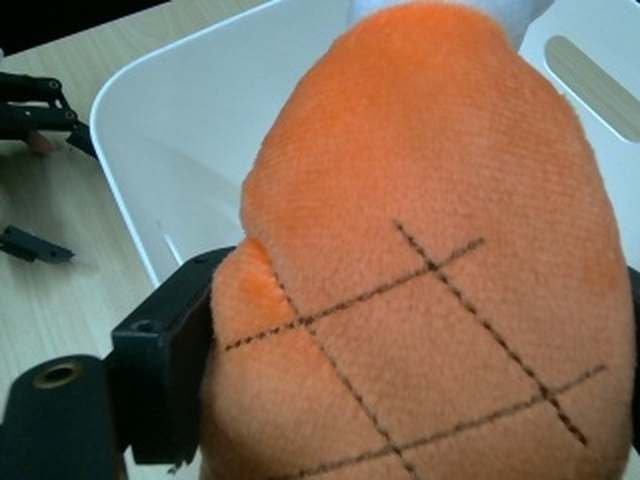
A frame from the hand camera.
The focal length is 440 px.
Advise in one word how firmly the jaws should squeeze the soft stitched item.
Gently
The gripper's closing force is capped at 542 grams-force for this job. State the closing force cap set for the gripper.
542 grams-force
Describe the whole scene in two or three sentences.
An orange plush item with dark crisscross stitching fills much of the view, with black gripper parts at its sides. Behind it is a white container with an oval slot, resting on a pale wood-look surface. More black mechanical parts are visible at the left.
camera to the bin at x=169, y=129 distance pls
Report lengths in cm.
about 22.6 cm
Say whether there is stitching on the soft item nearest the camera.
Yes, there is.
